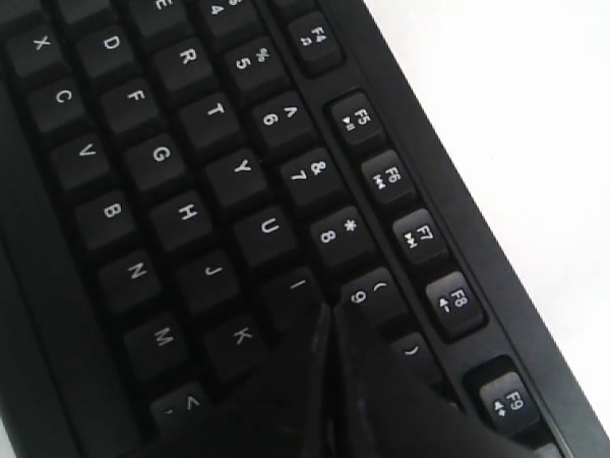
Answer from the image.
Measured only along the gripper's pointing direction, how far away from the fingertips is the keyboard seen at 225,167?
1.6 inches or so.
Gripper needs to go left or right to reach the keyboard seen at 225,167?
Left, as far as I can tell.
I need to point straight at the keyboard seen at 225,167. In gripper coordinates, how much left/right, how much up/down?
Move 1.2 inches to the left and 1.5 inches up.
